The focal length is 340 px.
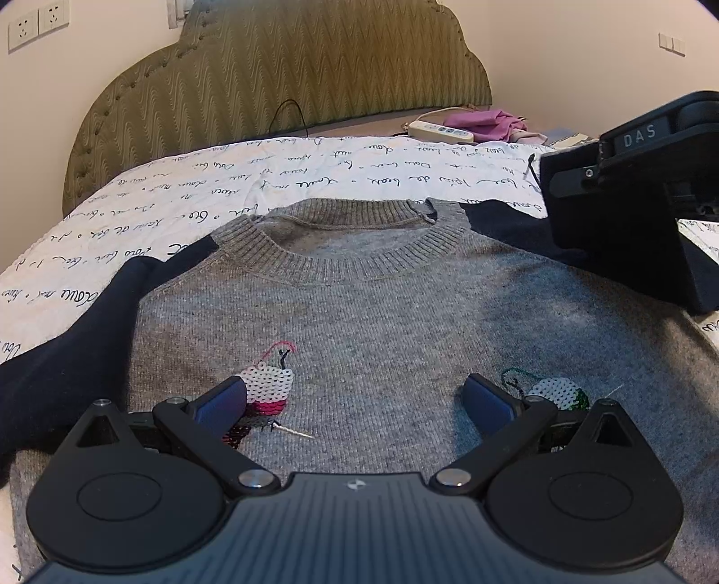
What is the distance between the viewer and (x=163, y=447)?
0.08m

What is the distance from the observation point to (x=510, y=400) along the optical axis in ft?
0.33

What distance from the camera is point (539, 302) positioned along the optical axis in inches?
7.28

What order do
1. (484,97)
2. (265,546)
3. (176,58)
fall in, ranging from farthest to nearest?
(484,97), (176,58), (265,546)

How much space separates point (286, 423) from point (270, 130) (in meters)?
0.93

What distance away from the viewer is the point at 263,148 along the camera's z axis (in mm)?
499

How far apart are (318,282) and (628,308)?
0.21 m

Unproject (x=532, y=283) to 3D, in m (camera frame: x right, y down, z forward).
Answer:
(0.114, -0.011, 0.198)

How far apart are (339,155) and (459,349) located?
1.272 feet

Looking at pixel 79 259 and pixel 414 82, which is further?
pixel 414 82

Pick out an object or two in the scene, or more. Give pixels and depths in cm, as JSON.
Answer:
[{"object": "small grey knit sweater", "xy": [382, 315], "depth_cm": 18.3}]

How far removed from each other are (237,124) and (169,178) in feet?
1.47

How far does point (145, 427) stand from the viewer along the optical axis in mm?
79

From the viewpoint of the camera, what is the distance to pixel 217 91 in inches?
27.31

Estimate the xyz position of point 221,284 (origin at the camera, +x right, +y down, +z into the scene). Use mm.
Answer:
(-80, -9, 188)

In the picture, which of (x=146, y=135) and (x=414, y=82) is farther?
(x=414, y=82)

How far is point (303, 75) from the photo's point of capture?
0.84 metres

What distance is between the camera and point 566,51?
46.42 inches
